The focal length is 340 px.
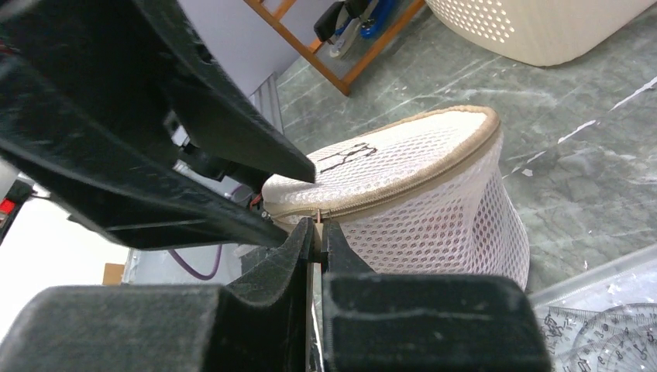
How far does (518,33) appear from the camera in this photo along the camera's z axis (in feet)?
0.946

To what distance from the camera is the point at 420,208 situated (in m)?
0.158

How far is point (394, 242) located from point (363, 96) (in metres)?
0.364

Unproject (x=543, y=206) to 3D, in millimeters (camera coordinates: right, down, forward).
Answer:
(167, 18, 267)

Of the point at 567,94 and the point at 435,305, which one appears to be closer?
the point at 435,305

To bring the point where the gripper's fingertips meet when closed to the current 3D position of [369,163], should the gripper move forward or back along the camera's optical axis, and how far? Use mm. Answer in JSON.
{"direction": "forward", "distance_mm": 31}

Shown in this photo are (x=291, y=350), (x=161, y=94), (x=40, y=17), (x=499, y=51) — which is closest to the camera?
(x=291, y=350)

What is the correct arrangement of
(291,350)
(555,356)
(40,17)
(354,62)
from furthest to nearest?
(354,62)
(555,356)
(40,17)
(291,350)

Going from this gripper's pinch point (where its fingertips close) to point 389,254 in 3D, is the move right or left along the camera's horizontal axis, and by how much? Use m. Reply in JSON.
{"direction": "right", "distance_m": 0.032}

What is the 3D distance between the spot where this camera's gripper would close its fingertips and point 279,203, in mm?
34

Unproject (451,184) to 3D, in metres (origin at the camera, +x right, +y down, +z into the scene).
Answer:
(0.055, 0.000, 0.159)

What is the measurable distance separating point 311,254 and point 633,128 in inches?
11.13

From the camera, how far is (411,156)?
169 mm

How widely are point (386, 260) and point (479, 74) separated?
0.957ft

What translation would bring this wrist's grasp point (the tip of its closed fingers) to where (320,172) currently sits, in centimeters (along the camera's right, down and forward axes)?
(-0.2, -2.5, 4.3)

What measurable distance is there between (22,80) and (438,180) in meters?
0.152

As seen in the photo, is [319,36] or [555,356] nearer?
[555,356]

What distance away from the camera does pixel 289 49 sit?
2.357 feet

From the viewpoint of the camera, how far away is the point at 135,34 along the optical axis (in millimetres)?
135

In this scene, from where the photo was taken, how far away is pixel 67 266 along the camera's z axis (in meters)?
2.385

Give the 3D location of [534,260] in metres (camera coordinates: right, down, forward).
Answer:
(0.152, 0.058, 0.255)

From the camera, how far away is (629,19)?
275 mm

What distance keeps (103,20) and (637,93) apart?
0.349 m

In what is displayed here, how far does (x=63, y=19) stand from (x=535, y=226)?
306mm

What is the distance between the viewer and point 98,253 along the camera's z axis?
2561 millimetres

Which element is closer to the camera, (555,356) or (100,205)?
(100,205)

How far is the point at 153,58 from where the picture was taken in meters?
0.141
